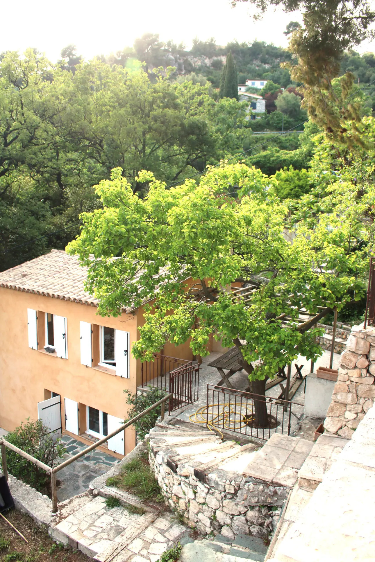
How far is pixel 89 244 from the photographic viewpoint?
748cm

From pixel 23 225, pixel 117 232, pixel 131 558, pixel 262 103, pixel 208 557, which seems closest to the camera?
pixel 208 557

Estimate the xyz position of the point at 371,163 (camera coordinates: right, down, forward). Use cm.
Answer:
(580, -373, 1316)

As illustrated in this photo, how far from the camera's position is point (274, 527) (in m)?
5.48

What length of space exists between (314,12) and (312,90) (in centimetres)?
173

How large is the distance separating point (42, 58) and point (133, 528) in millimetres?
22091

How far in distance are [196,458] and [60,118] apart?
1938 centimetres

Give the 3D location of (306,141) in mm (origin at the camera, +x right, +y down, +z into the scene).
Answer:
(9516, -11150, 33250)

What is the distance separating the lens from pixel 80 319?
1130 cm

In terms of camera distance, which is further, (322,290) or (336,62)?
(336,62)

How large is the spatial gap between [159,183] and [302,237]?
121 inches

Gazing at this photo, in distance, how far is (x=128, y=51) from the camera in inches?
2596

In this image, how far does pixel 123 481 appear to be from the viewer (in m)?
7.32

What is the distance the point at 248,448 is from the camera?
7.26 m

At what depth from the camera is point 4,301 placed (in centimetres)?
1346

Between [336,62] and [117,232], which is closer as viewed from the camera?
[117,232]

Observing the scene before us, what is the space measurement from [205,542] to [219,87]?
231 ft

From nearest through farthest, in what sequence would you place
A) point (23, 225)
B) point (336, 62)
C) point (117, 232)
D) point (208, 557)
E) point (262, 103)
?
point (208, 557), point (117, 232), point (336, 62), point (23, 225), point (262, 103)

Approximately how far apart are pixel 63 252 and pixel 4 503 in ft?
28.7

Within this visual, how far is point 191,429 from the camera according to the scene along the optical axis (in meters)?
8.37

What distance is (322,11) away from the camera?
26.2 ft

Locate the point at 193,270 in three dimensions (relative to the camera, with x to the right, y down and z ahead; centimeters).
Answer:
(11, -19, 765)
